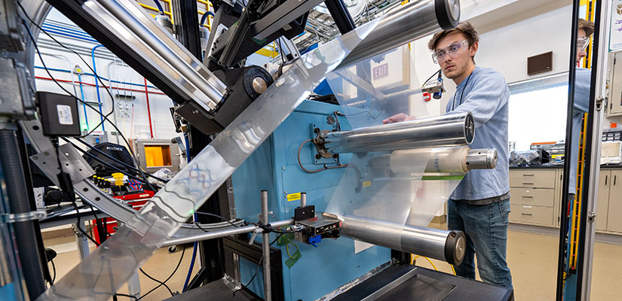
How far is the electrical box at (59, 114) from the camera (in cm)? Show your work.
Edges: (58, 93), (58, 136)
Physical size ≈ 9.3 cm
Size in the image = 136 − 93 = 43 px
Focal length ≈ 230 px
Distance = focal length × physical size / size in the image = 230 × 9.3 / 43 = 49.7 cm
